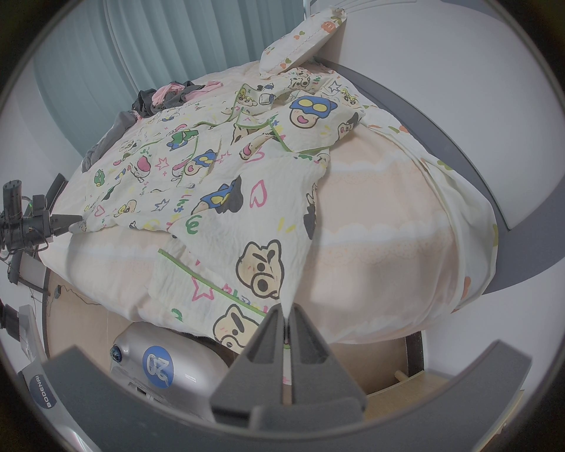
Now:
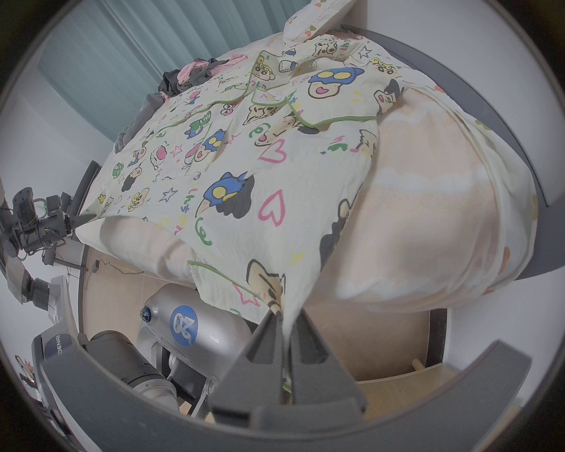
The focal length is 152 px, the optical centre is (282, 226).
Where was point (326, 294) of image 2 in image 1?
hidden
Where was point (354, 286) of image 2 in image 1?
[329, 332]
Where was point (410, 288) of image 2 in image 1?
[380, 327]
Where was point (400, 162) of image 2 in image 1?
[367, 215]
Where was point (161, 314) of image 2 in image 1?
[132, 354]
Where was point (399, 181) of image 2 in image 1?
[366, 233]
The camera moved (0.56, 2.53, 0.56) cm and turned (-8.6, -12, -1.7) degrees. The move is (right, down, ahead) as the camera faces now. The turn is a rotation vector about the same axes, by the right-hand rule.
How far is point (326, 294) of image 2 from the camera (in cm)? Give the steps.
Match in image 1: hidden, so can't triangulate
Depth by eye ≈ 10.0 cm
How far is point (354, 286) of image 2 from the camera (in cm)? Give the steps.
Match in image 1: (329, 332)
Lens distortion: too large to triangulate
Depth by eye ≈ 9.2 cm
